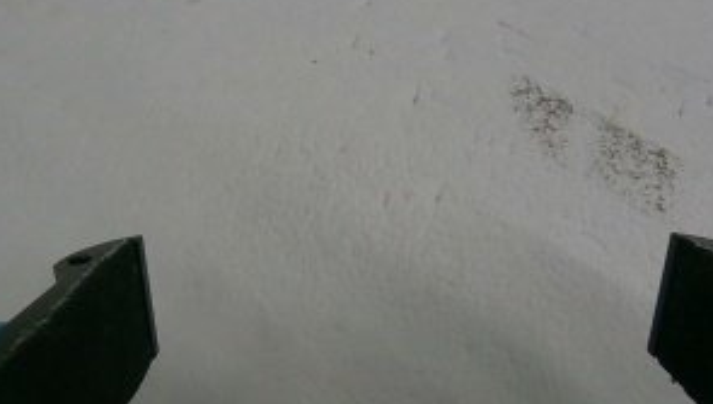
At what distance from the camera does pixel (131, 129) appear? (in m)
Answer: 0.146m
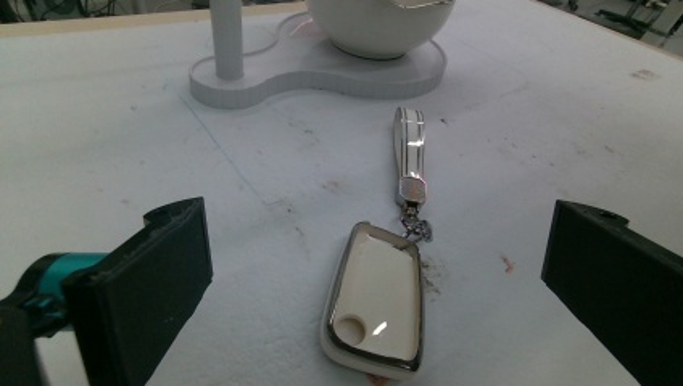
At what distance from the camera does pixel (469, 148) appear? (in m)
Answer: 0.266m
